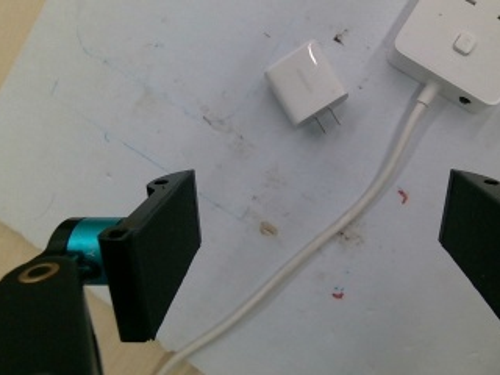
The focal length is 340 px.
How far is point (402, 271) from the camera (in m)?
0.274
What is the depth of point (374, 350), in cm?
27.9
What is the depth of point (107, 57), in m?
0.297
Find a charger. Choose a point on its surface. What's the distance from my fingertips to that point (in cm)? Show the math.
Where the fingertips would meet: pixel (319, 210), depth ≈ 11.4 cm
Charger: pixel (307, 94), depth ≈ 24.9 cm
Forward = object depth - fingertip depth = 24.9 - 11.4 = 13.5 cm
Right of the fingertips ≈ 0.2 cm
Down from the fingertips ≈ -7.6 cm
Total distance = √(forward² + right² + down²) = √(13.5² + 0.2² + (-7.6)²) = 15.5 cm
